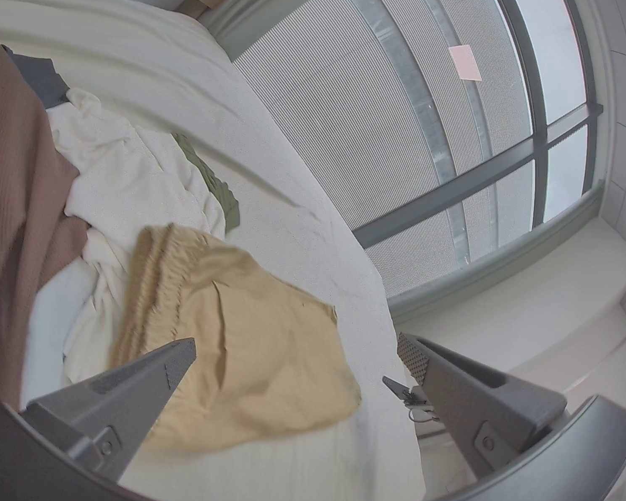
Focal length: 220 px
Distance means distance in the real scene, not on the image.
need distance point 400,142 to point 371,113 10.1 inches
What depth does the camera see point 395,170 at? 50.5 inches
I want to know how far point 400,142 is from the camera. 45.7 inches
Which one's further back, point 439,230 or point 258,36? point 439,230
Which is closer: point 371,113, point 432,284? point 371,113
What depth would a depth sensor at the camera report for point 354,39? 30.5 inches
